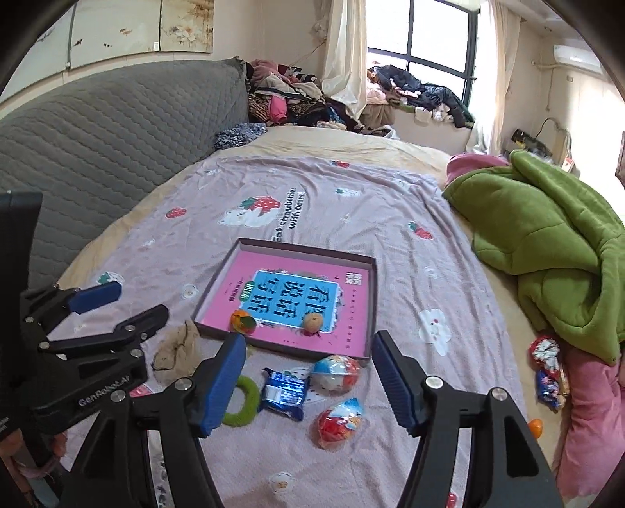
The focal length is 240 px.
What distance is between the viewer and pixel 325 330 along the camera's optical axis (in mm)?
391

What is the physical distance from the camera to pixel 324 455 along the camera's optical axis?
0.797 feet

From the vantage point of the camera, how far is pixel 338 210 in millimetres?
642

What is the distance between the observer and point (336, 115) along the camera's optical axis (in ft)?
5.689

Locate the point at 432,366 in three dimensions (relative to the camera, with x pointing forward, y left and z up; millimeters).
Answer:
(332, -198, -150)

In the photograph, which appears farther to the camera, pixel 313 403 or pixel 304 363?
pixel 304 363

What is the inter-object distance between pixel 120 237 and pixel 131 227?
0.052 metres

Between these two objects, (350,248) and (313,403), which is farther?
(350,248)

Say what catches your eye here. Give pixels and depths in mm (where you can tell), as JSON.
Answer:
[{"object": "green ring", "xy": [248, 404]}, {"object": "beige hairnet", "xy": [178, 350], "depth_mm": 296}, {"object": "shallow dark box", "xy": [373, 305], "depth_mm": 409}, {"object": "green blanket", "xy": [547, 250]}, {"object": "brown walnut-like ball", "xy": [313, 322], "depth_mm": 374}, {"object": "blue packet", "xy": [285, 393], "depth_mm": 289}]

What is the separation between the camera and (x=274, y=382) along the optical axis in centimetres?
29.7

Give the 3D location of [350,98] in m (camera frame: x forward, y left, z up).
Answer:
(1.813, -0.382, 1.657)

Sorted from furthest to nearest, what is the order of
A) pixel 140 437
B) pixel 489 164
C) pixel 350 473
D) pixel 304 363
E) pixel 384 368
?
pixel 489 164 > pixel 304 363 > pixel 350 473 > pixel 384 368 > pixel 140 437

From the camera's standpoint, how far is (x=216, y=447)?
0.237 m

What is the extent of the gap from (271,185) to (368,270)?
45.0 centimetres

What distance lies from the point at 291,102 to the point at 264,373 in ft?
6.315

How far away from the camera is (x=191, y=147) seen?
0.978 meters

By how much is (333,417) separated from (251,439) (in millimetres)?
114

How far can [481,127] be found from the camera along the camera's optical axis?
5.940 ft
